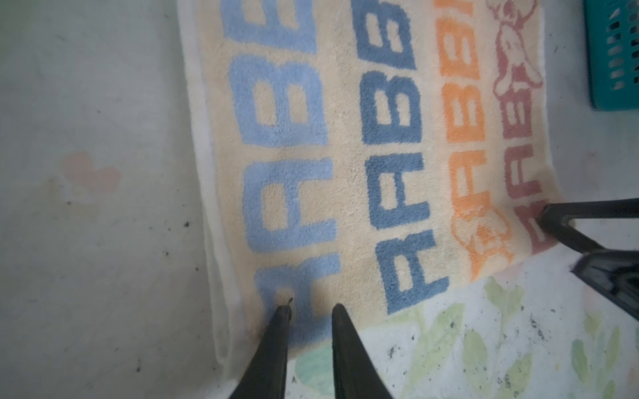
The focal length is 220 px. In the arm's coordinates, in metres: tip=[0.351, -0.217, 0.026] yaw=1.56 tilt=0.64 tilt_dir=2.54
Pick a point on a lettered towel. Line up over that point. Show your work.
Lettered towel: at (378, 185)
Where the gripper would land: (304, 315)
Gap right in the picture ~ 0.037 m
Gap up in the picture ~ 0.054 m
Picture right, in the arm's axes = (cos(yaw), sin(yaw)) = (cos(1.56), sin(1.56)) = (0.011, 1.000)
Picture up, in the arm's axes = (-sin(yaw), cos(yaw)) = (-1.000, 0.011)
Move = gap right * picture right + gap up * picture up = 0.037 * (0.011, 1.000) + 0.054 * (-1.000, 0.011) = (-0.054, 0.038) m
Target = tip + move = (0.351, -0.217) + (-0.054, 0.038) = (0.297, -0.179) m
Length of the move = sqrt((-0.054)**2 + 0.038**2) = 0.066 m
Lined up before moving (within 0.02 m)? 0.066 >= 0.02, so no
